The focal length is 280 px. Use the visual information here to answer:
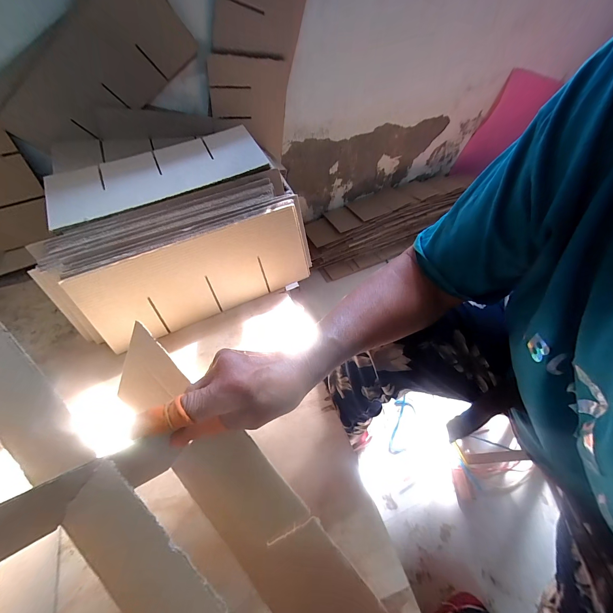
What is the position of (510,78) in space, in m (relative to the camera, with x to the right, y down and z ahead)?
(0.666, -0.747, 0.909)

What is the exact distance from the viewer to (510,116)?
3.365 ft

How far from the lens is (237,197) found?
467 millimetres

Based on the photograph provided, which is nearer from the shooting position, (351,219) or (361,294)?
(361,294)

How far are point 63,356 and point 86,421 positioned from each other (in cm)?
12.9

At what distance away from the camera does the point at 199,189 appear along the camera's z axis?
45.4 centimetres

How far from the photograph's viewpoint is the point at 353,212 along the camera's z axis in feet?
3.385

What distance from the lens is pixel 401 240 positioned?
3.348 ft

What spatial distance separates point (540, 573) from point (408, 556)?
262mm

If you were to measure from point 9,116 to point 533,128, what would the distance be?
0.759 m

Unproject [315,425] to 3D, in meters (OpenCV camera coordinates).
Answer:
(0.013, 0.168, 0.393)

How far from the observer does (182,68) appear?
522 millimetres

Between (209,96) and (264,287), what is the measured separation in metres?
0.433

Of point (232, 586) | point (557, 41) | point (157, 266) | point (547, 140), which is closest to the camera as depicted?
point (547, 140)

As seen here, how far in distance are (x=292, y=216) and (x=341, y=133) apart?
0.486 m

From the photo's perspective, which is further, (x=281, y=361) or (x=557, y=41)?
(x=557, y=41)

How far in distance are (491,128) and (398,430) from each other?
3.688 feet

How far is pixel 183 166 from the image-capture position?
1.587 feet

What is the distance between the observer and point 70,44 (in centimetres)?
44.5

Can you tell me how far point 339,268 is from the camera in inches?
38.26

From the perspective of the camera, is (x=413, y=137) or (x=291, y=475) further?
(x=413, y=137)

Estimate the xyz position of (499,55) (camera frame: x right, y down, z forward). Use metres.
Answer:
(0.576, -0.749, 0.831)

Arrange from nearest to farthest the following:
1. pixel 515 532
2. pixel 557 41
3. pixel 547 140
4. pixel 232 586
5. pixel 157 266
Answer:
pixel 547 140 → pixel 232 586 → pixel 157 266 → pixel 515 532 → pixel 557 41
